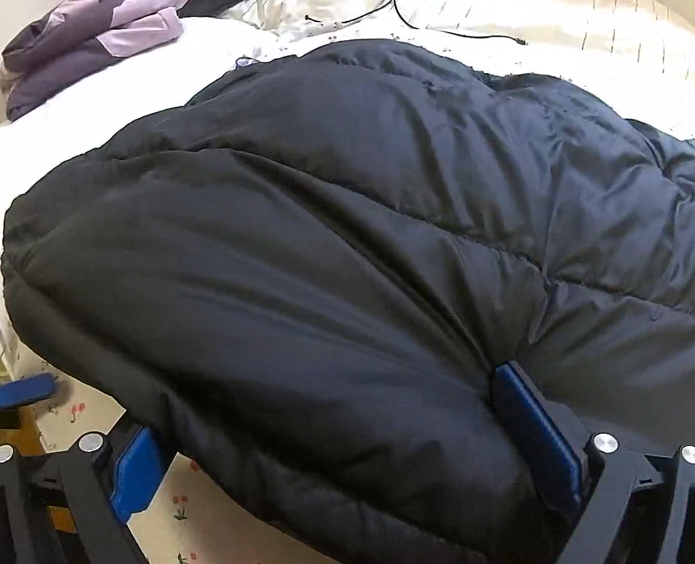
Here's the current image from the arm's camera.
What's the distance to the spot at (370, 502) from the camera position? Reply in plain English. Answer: The camera is separated from the spot at (370, 502) by 79 mm.
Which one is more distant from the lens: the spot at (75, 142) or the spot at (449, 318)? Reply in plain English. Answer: From the camera's viewpoint, the farther of the spot at (75, 142) and the spot at (449, 318) is the spot at (75, 142).
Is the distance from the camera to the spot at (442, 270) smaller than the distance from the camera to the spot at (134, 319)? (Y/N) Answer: N
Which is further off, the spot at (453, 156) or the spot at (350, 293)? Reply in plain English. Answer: Measured from the camera, the farther of the spot at (453, 156) and the spot at (350, 293) is the spot at (453, 156).
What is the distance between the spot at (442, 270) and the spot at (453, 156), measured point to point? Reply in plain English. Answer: Between the spot at (442, 270) and the spot at (453, 156), the distance is 54 mm.
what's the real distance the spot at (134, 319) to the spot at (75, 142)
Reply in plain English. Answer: The spot at (134, 319) and the spot at (75, 142) sit about 484 mm from each other.
